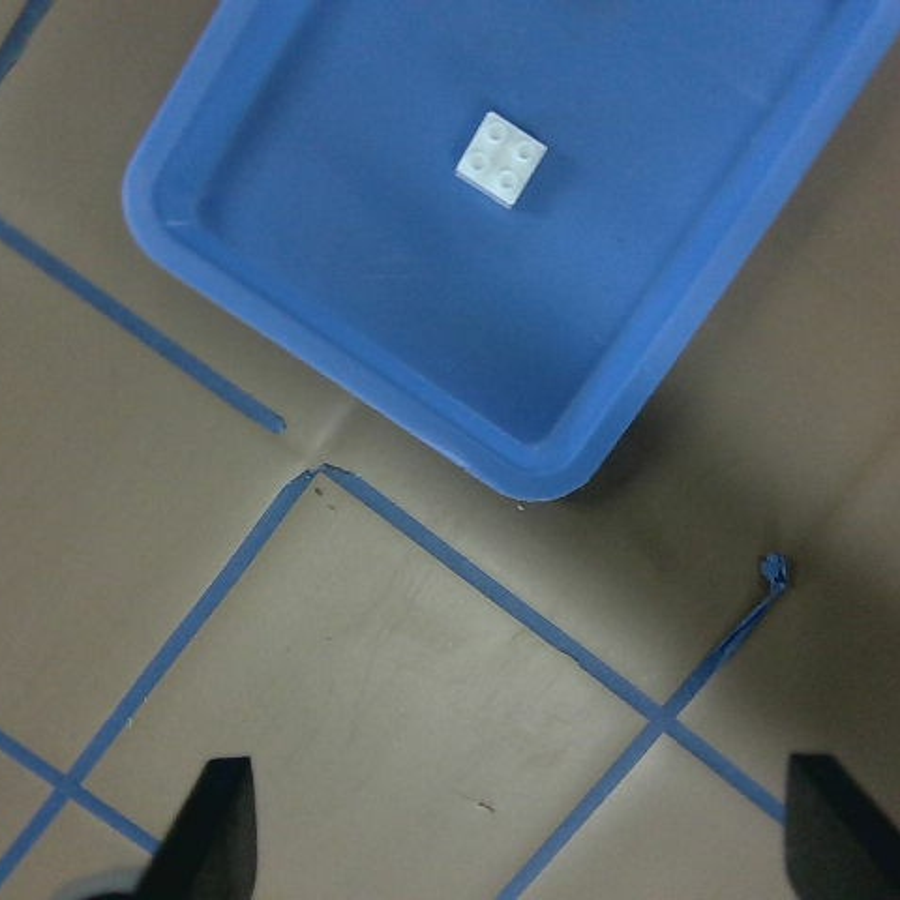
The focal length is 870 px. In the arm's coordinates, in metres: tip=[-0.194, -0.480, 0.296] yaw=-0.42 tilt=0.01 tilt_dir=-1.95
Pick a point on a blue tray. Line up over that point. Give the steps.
Blue tray: pixel (295, 188)
Where the gripper would land: (484, 492)
Gap right in the picture ≈ -0.093 m
Gap up in the picture ≈ 0.159 m
Picture right, in the arm's axes = (cos(yaw), sin(yaw)) = (cos(-0.42), sin(-0.42)) = (0.913, -0.408)
Picture up, in the arm's axes = (-sin(yaw), cos(yaw)) = (0.408, 0.913)
Move = gap right · picture right + gap up · picture up = -0.093 · (0.913, -0.408) + 0.159 · (0.408, 0.913) = (-0.020, 0.183) m
Target = tip + move = (-0.194, -0.480) + (-0.020, 0.183) = (-0.214, -0.297) m
Distance to move = √((-0.020)² + 0.183²) = 0.184 m
Lined up to begin with (within 0.02 m)? 0.184 ≥ 0.02, so no
